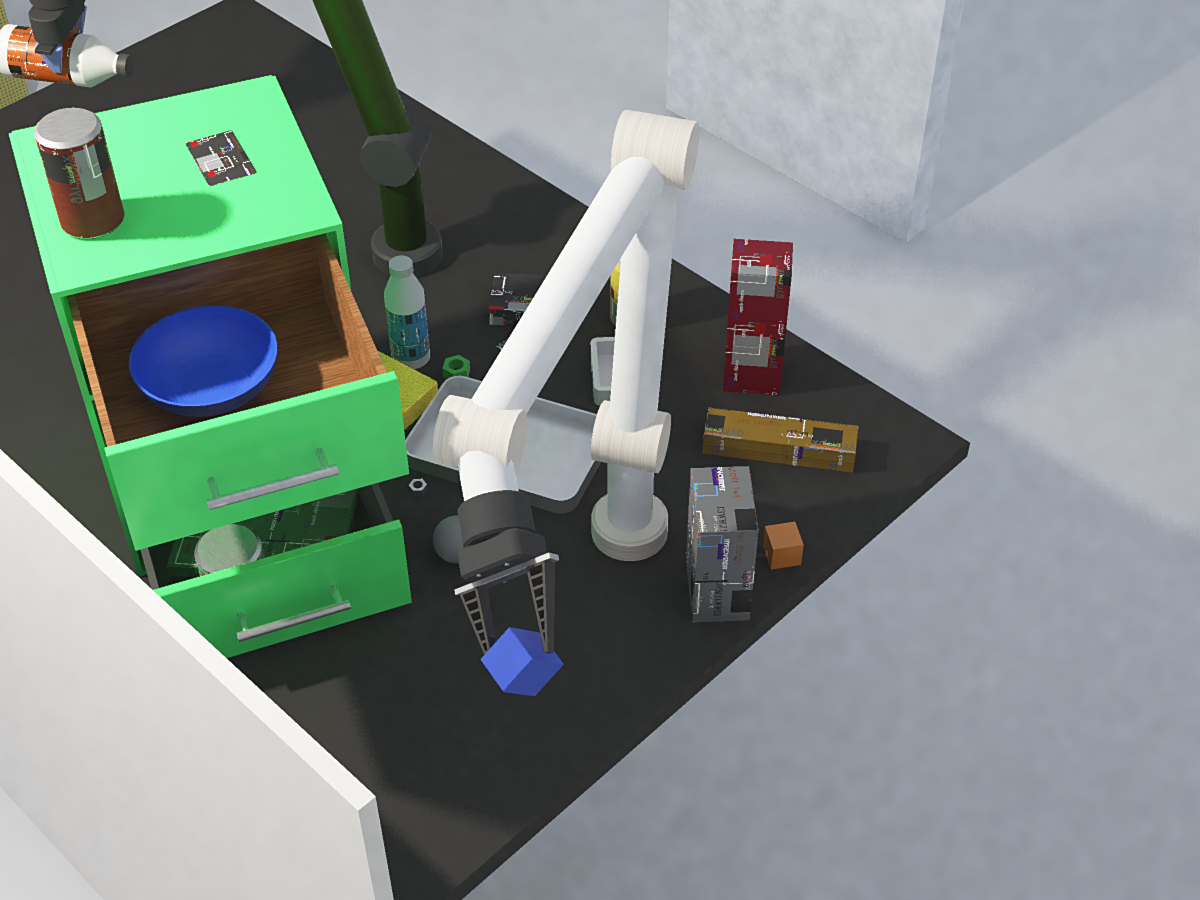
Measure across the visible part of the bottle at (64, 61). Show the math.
Actual span ≈ 6.4 cm
Edge pixels: (62, 83), (68, 35)
Span in the image = √((68 - 62)² + (83 - 35)²) = 48 px
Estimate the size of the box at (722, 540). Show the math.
Actual span ≈ 18.3 cm
Edge pixels: (722, 467), (722, 620)
Span in the image = 620 - 467 = 153 px
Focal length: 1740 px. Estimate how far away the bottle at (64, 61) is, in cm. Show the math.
Depth = focal length · actual span / span in the image = 1740 · 6.4 / 48 = 232.0 cm
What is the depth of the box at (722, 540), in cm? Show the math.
Depth = focal length · actual span / span in the image = 1740 · 18.3 / 153 = 208.1 cm
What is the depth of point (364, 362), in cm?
177.7
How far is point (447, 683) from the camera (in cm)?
195.1
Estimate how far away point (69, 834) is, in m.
2.670
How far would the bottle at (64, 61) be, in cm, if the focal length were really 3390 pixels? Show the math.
Depth = focal length · actual span / span in the image = 3390 · 6.4 / 48 = 452.0 cm
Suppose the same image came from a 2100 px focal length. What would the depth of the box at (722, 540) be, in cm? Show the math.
Depth = focal length · actual span / span in the image = 2100 · 18.3 / 153 = 251.2 cm
